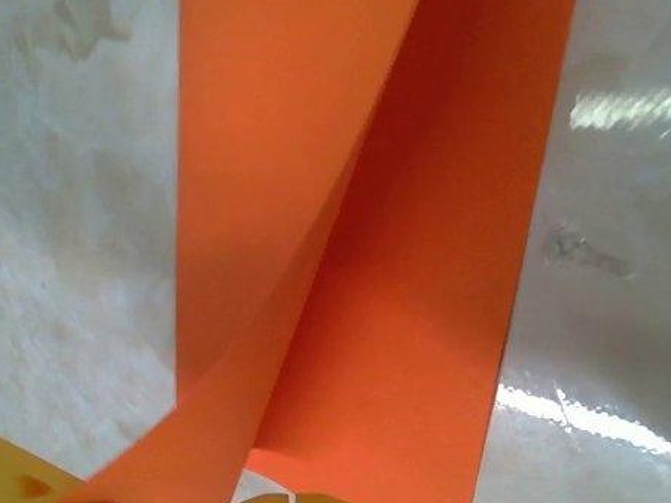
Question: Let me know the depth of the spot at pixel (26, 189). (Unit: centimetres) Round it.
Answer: 24 centimetres.

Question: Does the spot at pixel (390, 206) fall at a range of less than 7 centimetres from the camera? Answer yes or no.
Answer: No.

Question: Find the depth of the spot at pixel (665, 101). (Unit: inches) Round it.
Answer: 4 inches.

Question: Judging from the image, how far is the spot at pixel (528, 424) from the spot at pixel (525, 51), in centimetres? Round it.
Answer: 7 centimetres.

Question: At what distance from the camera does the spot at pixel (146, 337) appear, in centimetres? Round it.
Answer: 20 centimetres.

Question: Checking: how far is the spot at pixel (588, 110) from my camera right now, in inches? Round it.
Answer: 4 inches.

